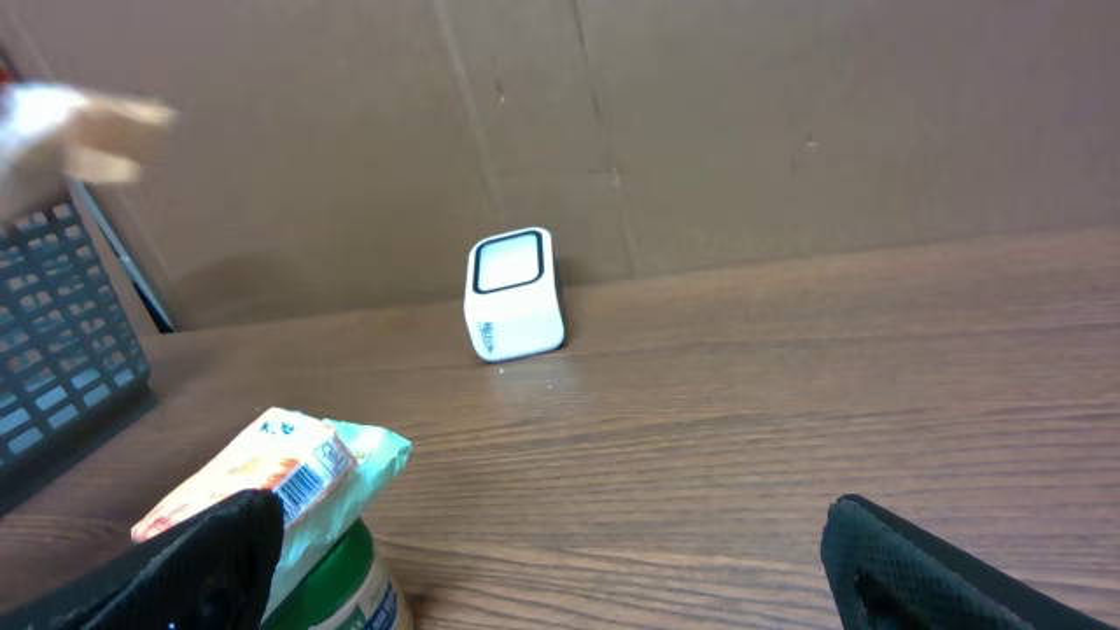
(1) The small white boxy scanner: how wide? Report lengths in inches. Format: JSON
Solution: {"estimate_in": 3.5}
(2) Give the depth of the small white boxy scanner relative to the camera. Report lengths in inches. Format: JSON
Solution: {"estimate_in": 20.9}
